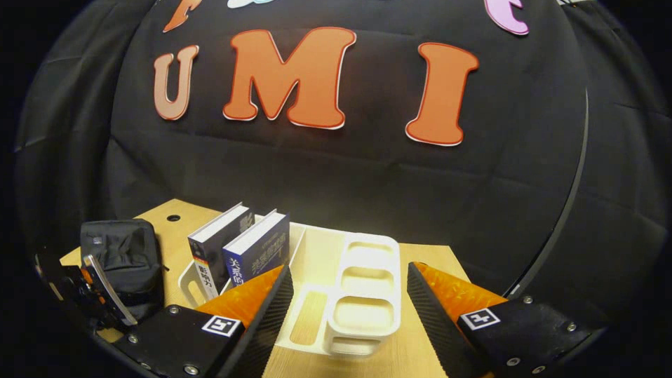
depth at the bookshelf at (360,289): 30.8 cm
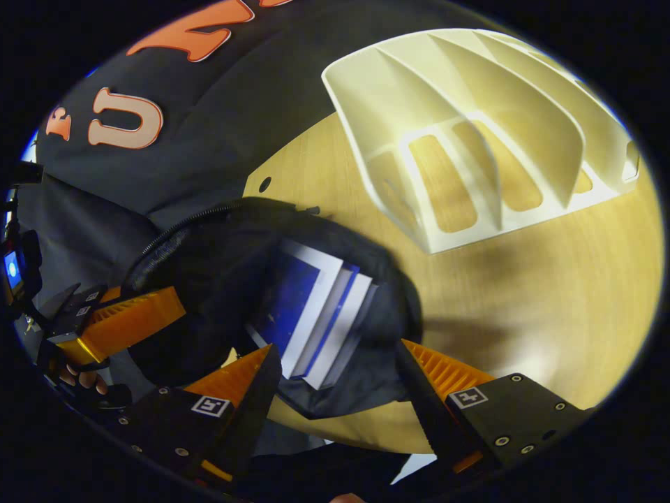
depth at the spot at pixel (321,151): 45.4 cm
